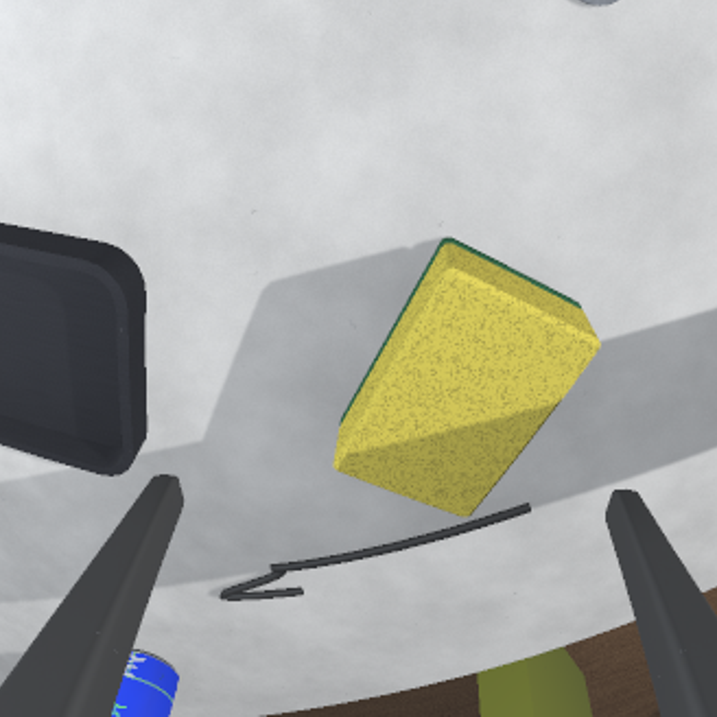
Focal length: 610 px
(1) Tell me how much farther the gripper must advance to line up with the tray at (27, 337). In cm, please.
Solution: 12.0 cm
(2) How far is pixel (554, 482) from the end of the gripper fingers? In cm, please.
Solution: 18.0 cm
(3) Determine if the end effector, advanced 17 cm along its pointing direction, would still be short of the sponge at (462, 381).
Solution: nope
(4) How far away along the pointing direction is pixel (565, 466) from the gripper fingertips? In cm, please.
Solution: 12.1 cm
(5) L/R offset to the tray at (27, 337) from the tips? In cm, please.
Solution: left: 17.4 cm
(6) Which horizontal and vertical shift centers the end effector on pixel (412, 143)? In cm, please.
Solution: right: 0.3 cm, up: 4.7 cm
